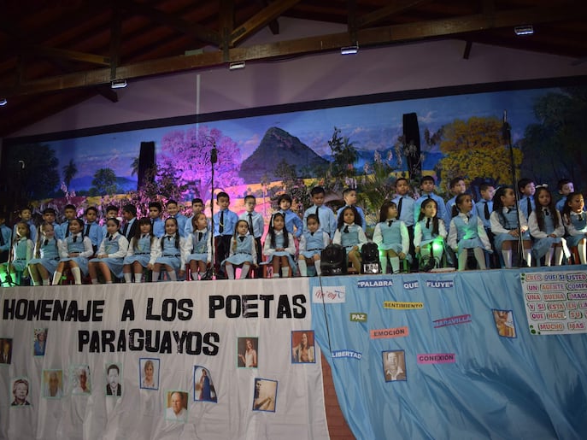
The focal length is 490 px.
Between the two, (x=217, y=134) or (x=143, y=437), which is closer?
(x=143, y=437)

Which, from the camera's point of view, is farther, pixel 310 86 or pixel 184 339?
pixel 310 86

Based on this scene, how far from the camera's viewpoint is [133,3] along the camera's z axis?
7350mm

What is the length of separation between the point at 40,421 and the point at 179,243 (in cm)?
258

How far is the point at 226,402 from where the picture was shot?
4462mm

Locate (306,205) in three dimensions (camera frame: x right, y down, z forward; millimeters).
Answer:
(231, -263, 8798)

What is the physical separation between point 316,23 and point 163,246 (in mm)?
5742

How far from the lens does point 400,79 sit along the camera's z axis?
9.01 m

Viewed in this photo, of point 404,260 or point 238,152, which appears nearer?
point 404,260

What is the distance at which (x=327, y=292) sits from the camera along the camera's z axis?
4.51 meters

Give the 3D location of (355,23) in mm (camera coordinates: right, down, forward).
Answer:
(799, -2522, 6249)

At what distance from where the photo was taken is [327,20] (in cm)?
952

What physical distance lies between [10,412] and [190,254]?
8.63 feet

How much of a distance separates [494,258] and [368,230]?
244 cm

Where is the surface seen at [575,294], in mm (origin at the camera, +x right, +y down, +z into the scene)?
(2387, 630, 4172)

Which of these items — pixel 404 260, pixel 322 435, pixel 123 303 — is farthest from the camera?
pixel 404 260

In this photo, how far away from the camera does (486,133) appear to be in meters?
8.45

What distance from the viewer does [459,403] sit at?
13.3ft

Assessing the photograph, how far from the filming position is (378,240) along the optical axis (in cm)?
596

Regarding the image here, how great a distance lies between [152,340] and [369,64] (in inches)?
264

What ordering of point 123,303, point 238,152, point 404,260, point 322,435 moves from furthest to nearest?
point 238,152 > point 404,260 > point 123,303 > point 322,435

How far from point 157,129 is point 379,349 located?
7230 mm

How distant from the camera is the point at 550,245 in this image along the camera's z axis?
5395 mm
